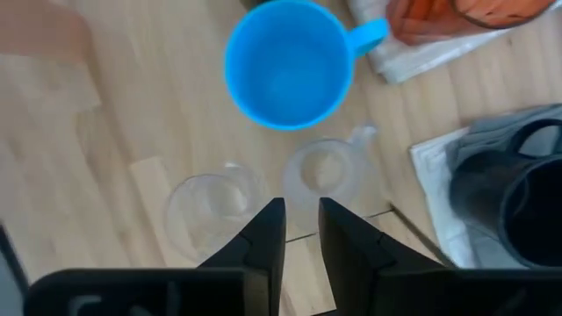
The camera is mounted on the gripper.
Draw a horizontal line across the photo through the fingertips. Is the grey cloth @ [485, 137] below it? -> Nope
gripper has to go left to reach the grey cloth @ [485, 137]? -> Nope
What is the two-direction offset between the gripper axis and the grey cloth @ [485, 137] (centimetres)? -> 20.9 cm to the right; 2.6 cm down
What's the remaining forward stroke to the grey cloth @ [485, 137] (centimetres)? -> 19.2 cm
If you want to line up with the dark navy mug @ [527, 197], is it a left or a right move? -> Right
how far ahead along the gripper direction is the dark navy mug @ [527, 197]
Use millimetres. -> 181 mm
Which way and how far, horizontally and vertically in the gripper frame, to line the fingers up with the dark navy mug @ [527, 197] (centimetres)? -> 26.5 cm to the right; 9.2 cm down
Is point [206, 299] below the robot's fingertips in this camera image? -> Yep
